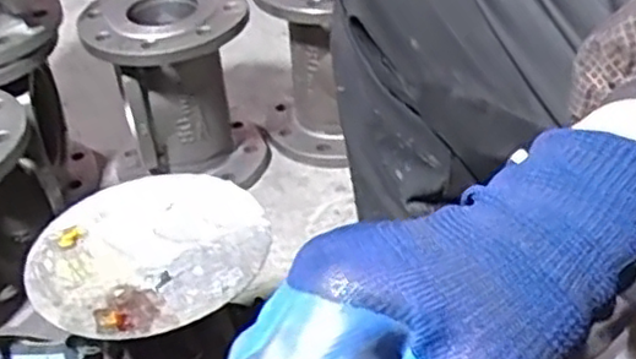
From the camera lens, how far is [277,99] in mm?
1171

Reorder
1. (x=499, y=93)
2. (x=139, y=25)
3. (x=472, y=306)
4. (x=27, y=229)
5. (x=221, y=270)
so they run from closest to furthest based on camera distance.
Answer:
(x=472, y=306)
(x=499, y=93)
(x=221, y=270)
(x=27, y=229)
(x=139, y=25)

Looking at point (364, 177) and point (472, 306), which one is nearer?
point (472, 306)

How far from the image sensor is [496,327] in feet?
0.714

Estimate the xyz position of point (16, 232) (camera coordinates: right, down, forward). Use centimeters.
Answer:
(-30.1, 5.3, 77.8)

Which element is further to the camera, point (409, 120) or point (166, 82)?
point (166, 82)

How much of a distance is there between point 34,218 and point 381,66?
456mm

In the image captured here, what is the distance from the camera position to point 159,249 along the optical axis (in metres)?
0.551

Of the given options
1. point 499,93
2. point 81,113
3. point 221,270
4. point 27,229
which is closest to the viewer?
point 499,93

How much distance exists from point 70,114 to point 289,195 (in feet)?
1.578

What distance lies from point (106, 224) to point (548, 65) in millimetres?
335

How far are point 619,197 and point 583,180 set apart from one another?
1.2 centimetres

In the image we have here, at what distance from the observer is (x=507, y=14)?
0.438 meters

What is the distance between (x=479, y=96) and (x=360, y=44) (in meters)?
0.078

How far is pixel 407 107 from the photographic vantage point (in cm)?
48.9

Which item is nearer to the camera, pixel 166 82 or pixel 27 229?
pixel 27 229

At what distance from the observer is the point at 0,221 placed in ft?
2.475

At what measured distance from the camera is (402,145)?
19.87 inches

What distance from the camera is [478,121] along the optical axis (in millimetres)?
466

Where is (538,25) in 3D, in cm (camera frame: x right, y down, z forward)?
(11.9, -8.3, 42.9)

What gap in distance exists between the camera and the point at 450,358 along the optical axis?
0.702 ft

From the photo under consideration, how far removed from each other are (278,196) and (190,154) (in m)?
0.121

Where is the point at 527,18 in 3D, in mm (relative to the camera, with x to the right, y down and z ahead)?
(114, -88, 433)
